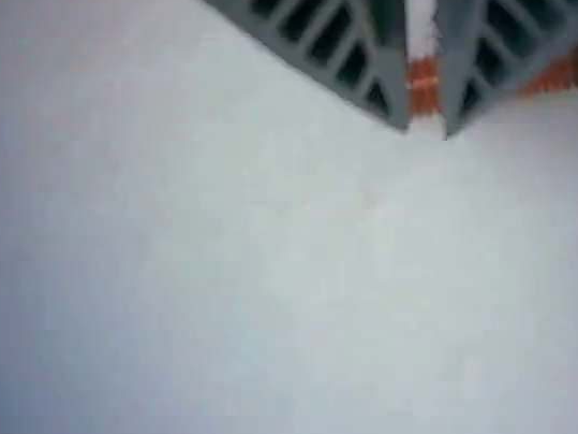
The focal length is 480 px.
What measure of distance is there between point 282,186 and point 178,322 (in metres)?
0.070

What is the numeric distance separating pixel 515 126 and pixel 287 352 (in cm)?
13.9

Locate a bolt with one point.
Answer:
[424,82]

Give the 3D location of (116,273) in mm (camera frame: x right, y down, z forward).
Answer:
(-67, 22, 187)

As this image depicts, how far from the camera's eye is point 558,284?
0.184 m

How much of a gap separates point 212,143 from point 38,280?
9.0cm

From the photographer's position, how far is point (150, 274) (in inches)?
7.35

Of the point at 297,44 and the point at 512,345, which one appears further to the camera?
the point at 512,345

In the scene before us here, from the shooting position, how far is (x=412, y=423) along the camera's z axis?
162 millimetres

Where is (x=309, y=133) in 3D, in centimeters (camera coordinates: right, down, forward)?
(0.9, -3.7, 21.7)

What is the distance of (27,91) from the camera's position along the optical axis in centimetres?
22.8

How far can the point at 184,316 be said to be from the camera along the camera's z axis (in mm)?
179

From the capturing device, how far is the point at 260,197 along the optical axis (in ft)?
0.663

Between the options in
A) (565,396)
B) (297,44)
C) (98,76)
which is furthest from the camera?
(98,76)

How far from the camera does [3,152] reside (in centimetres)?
21.3

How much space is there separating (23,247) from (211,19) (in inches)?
5.52

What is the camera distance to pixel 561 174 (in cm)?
20.5

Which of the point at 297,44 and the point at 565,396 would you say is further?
the point at 565,396
